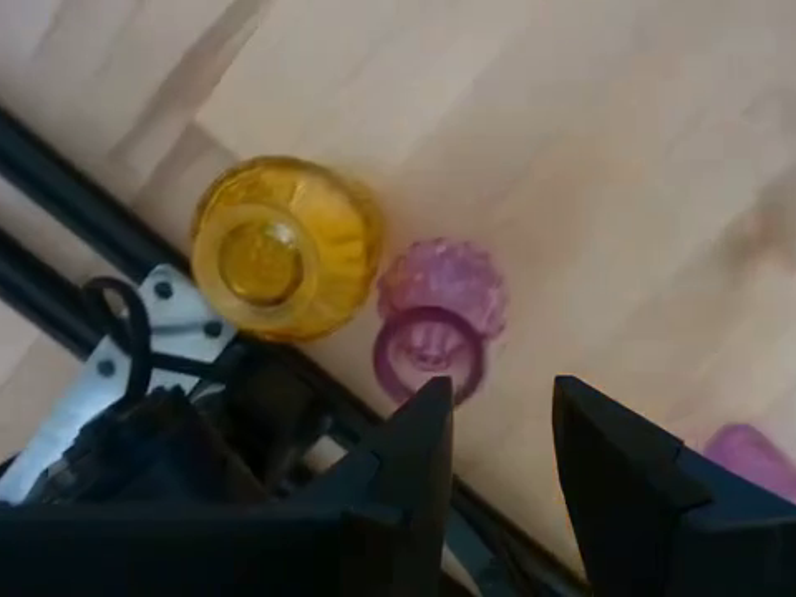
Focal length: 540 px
Prompt: Give me the in-plane correction for aiming the gripper at the yellow vase near (284, 249). Round it.
Response: Left: 7 cm and up: 1 cm

Prompt: What's the remaining forward stroke to the yellow vase near (284, 249)? Round it.
Response: 8 cm

